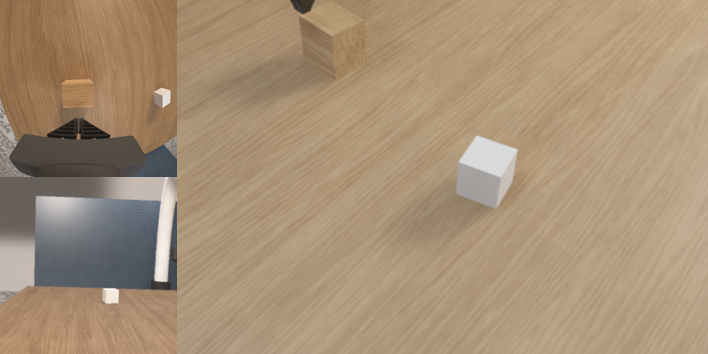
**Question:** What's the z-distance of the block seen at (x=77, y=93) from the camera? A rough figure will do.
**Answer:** Roughly 165 mm

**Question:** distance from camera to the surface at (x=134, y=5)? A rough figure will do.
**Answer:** Roughly 185 mm

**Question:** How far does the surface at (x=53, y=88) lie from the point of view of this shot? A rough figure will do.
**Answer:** Roughly 215 mm

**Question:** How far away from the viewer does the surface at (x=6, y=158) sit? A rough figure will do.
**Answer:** Roughly 1173 mm

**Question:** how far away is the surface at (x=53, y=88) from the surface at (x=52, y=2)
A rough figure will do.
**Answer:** Roughly 236 mm

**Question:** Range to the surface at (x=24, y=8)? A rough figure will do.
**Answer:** Roughly 157 mm

